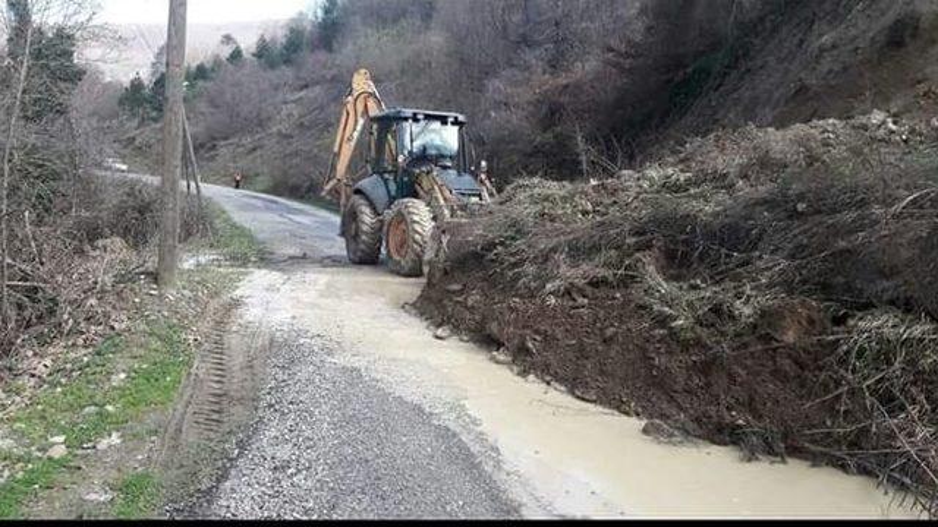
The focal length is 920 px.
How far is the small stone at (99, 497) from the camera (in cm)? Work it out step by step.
Endpoints: (82, 496), (113, 496)
True size ~ 19.7 cm
Size in the image = 113 - 82 = 31 px
Distance = focal length * true size / size in the image = 920 * 19.7 / 31 = 584.6 cm
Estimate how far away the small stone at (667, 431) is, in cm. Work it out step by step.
Endpoints: (643, 423), (686, 443)
True size ~ 35.1 cm
Size in the image = sqrt((686 - 643)**2 + (443 - 423)**2) = 47 px
Distance = focal length * true size / size in the image = 920 * 35.1 / 47 = 687.1 cm
